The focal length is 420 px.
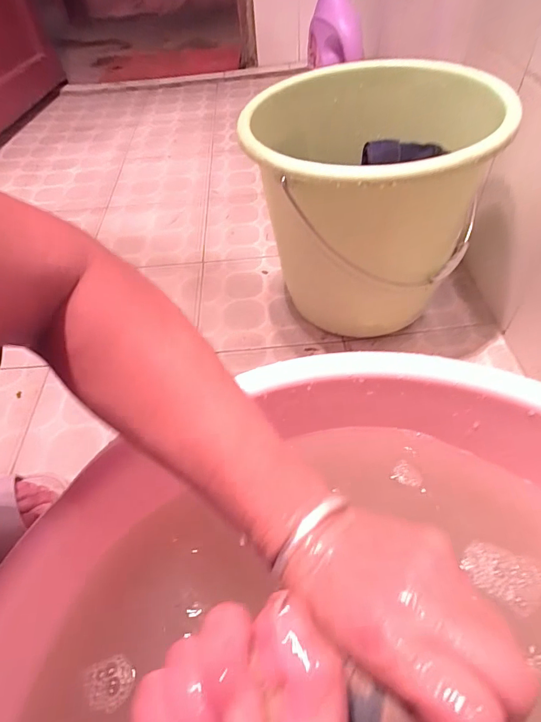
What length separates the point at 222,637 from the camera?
0.584 feet

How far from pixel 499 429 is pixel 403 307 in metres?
0.270

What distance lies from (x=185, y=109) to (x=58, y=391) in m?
1.105

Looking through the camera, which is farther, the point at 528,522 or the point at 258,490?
the point at 528,522

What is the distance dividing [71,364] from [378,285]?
408 millimetres

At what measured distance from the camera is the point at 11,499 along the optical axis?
1.662 ft

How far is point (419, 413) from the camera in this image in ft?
1.291

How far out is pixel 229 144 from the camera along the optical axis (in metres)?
1.163

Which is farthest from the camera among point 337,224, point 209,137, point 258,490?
point 209,137

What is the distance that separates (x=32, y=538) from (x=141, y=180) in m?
0.993

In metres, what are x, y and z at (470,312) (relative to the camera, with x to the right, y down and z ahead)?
(0.330, -0.080, 0.687)

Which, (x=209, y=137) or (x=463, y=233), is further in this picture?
(x=209, y=137)

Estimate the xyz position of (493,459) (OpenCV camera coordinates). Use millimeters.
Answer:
(208, 92, 389)

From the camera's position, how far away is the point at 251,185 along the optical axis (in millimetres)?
1015

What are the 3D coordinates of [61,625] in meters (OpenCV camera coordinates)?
(-0.158, 0.199, 0.313)

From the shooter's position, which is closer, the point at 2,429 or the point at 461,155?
the point at 461,155

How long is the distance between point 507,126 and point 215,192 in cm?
70.8

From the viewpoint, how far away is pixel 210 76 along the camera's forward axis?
59.02 inches

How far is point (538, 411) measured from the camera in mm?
339

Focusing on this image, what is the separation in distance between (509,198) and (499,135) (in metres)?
0.275

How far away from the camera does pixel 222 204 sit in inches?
38.59

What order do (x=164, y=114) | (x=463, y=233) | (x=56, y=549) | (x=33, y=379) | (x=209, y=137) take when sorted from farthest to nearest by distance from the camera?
(x=164, y=114)
(x=209, y=137)
(x=33, y=379)
(x=463, y=233)
(x=56, y=549)

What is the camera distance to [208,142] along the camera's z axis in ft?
3.945
